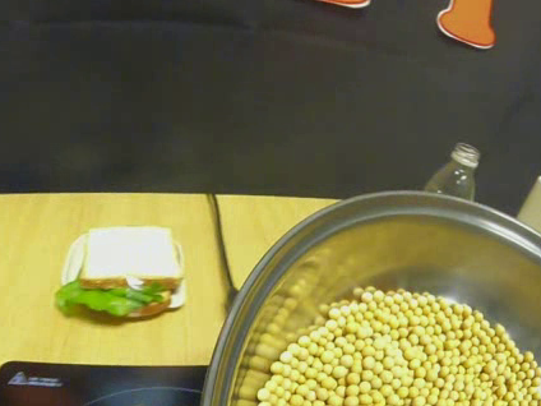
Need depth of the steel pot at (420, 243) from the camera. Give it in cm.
From the viewpoint of this photo, the steel pot at (420, 243) is 24.0 centimetres away.
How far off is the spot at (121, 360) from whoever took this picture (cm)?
From the lens, the spot at (121, 360) is about 33.7 centimetres away.
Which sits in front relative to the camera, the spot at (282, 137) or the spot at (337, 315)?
Between the spot at (282, 137) and the spot at (337, 315), the one closer to the camera is the spot at (337, 315).
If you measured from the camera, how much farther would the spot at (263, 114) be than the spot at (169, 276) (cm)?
The depth gap between the spot at (169, 276) and the farther spot at (263, 114) is 21.0 centimetres.
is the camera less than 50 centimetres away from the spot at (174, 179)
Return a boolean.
False
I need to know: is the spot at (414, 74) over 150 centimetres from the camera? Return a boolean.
False
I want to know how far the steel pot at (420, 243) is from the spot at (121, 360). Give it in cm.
The Euclidean distance from the steel pot at (420, 243) to the spot at (121, 360) measures 28.7 centimetres.
